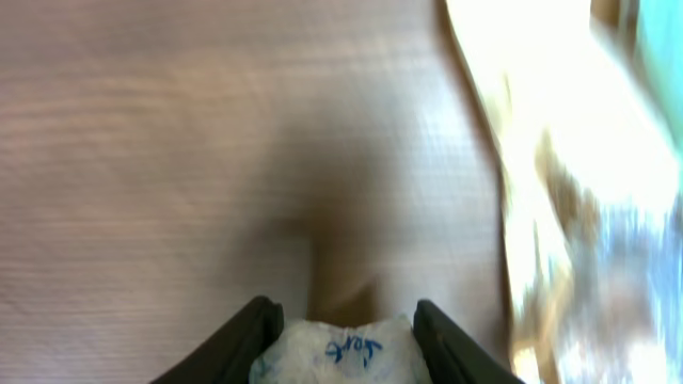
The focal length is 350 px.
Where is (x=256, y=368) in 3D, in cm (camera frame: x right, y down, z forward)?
(-1.9, 3.9, 7.6)

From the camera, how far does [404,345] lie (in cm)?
8.3

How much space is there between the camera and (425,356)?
0.265 feet

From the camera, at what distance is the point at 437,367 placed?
0.072m

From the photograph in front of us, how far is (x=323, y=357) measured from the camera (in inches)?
3.14

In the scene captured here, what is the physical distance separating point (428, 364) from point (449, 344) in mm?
14

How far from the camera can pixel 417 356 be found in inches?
3.17

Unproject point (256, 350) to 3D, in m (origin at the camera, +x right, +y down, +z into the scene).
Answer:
(-0.020, 0.036, 0.079)

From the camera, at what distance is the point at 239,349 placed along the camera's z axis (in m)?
0.068

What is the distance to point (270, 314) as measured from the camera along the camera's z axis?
8.9 cm

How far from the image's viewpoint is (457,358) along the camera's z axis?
0.062 meters

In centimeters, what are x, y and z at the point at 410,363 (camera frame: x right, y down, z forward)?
(1.5, 3.9, 7.9)

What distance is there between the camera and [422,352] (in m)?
0.082
